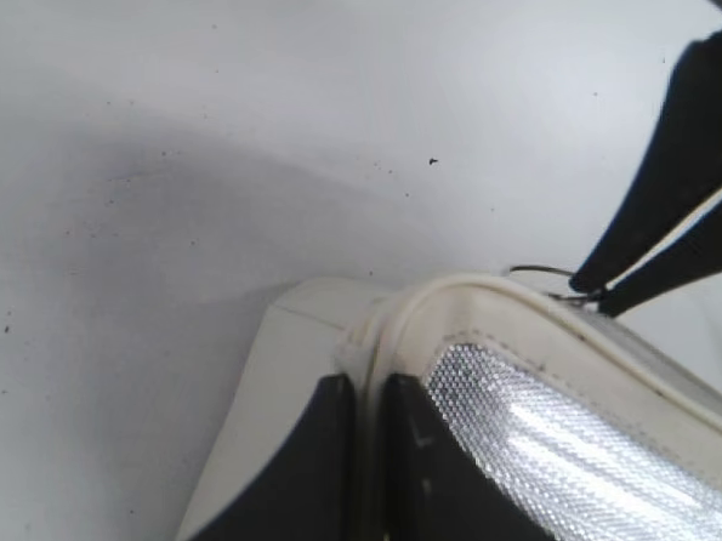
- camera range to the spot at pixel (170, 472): 0.269 m
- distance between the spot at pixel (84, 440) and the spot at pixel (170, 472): 0.039 m
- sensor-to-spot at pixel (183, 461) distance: 0.270 m
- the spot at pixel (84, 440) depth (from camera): 0.262 m
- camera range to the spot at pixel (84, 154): 0.261 m
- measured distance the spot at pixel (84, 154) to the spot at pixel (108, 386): 0.102 m
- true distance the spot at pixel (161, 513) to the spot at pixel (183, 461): 0.024 m
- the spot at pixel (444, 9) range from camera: 0.290 m
